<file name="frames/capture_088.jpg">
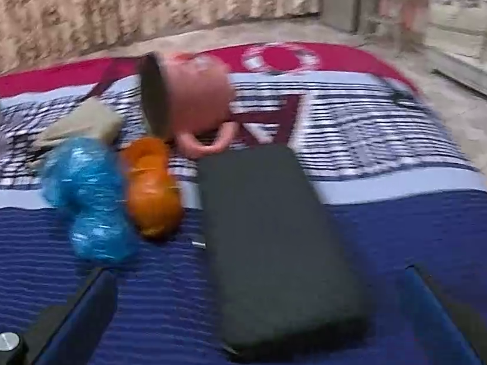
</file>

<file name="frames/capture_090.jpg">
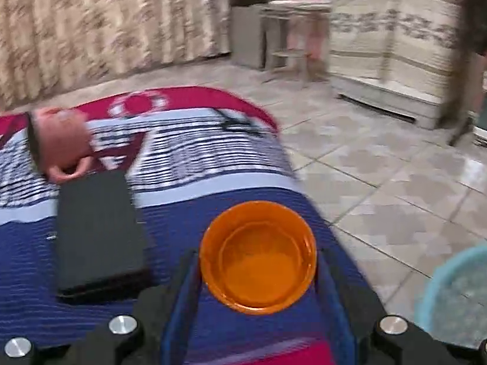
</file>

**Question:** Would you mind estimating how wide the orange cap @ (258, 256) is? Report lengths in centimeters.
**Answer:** 3.8

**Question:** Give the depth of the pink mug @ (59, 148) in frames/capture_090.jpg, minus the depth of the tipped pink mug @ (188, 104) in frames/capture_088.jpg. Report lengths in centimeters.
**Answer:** 7.7

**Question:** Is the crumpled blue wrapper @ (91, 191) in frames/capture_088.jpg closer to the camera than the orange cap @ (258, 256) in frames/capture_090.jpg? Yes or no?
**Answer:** No

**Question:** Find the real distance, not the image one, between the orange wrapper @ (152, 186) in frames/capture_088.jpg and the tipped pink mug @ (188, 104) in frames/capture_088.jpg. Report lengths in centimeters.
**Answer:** 8.7

